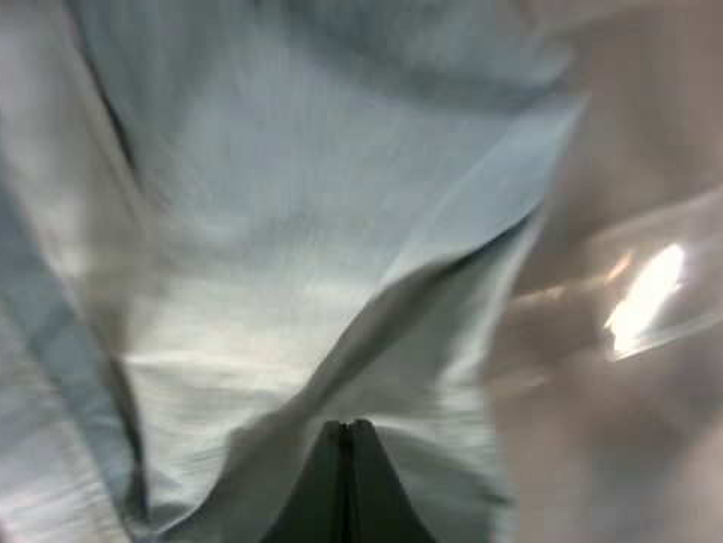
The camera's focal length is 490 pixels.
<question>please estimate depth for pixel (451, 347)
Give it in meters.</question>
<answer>That's 0.200m.</answer>
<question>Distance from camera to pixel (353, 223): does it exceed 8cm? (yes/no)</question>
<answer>Yes.</answer>
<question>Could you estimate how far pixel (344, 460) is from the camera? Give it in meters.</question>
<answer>About 0.075m.</answer>
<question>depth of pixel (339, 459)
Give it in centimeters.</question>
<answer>Roughly 7.6cm from the viewpoint.</answer>
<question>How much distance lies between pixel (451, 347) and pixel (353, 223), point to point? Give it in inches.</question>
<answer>My estimate is 2.6in.</answer>
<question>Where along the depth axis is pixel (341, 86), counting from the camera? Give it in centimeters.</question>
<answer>The depth is 16.7cm.</answer>
